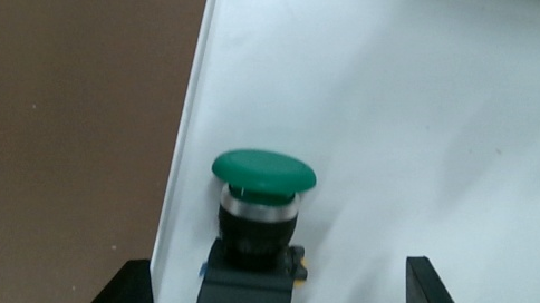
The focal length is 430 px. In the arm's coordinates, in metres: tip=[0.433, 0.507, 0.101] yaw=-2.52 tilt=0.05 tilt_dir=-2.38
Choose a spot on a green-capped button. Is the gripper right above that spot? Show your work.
Green-capped button: at (266, 178)
Going straight down, the gripper lands at: (278, 265)
Gap right in the picture ≈ -0.003 m
Gap up in the picture ≈ 0.037 m
Picture right, in the arm's axes = (cos(yaw), sin(yaw)) = (cos(-2.52), sin(-2.52)) = (-0.813, -0.582)
Picture up, in the arm's axes = (-sin(yaw), cos(yaw)) = (0.582, -0.813)
Move = gap right * picture right + gap up * picture up = -0.003 * (-0.813, -0.582) + 0.037 * (0.582, -0.813) = (0.024, -0.028) m
New position = tip + move = (0.433, 0.507) + (0.024, -0.028) = (0.457, 0.479) m
Distance to move = sqrt(0.024^2 + (-0.028)^2) = 0.037 m
Lined up (within 0.02 m)? 0.037 >= 0.02, so no
